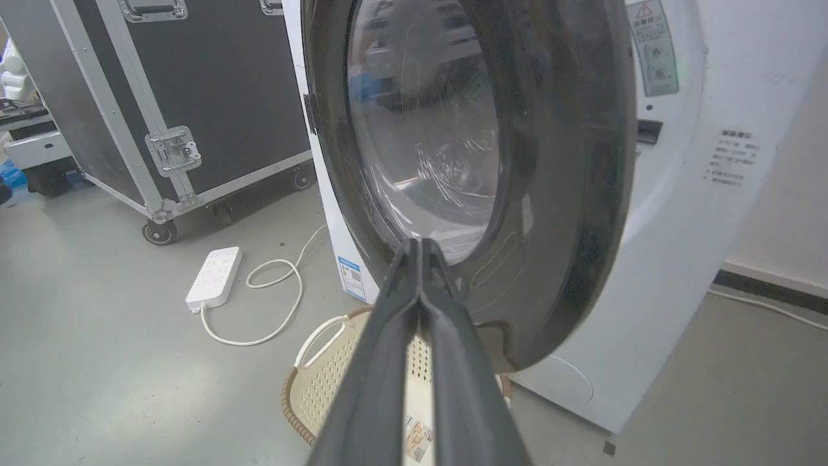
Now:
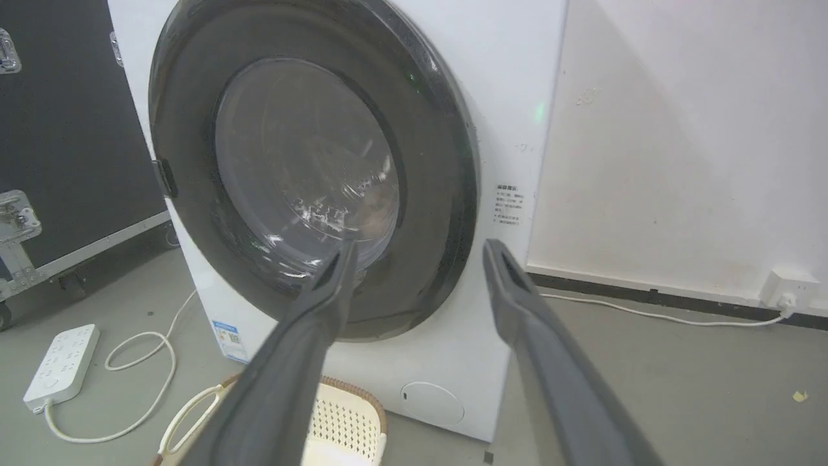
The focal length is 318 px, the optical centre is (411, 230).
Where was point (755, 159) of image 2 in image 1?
out of view
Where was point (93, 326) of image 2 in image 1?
[238, 248]
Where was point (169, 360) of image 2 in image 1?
[297, 286]
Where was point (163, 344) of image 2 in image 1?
[292, 272]
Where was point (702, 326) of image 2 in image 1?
out of view
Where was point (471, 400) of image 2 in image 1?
[604, 386]
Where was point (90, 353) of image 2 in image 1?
[234, 271]
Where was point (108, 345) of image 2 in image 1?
[248, 266]
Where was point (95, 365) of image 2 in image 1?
[238, 281]
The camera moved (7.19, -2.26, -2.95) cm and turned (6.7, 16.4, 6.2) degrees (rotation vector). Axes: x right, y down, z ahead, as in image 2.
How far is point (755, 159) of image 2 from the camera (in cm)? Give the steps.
In image 1: out of view, so can't triangulate
Depth ~ 67.8 cm
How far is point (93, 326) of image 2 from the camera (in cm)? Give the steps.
In image 1: (238, 248)
Lens distortion: too large to triangulate
Depth ~ 82.4 cm
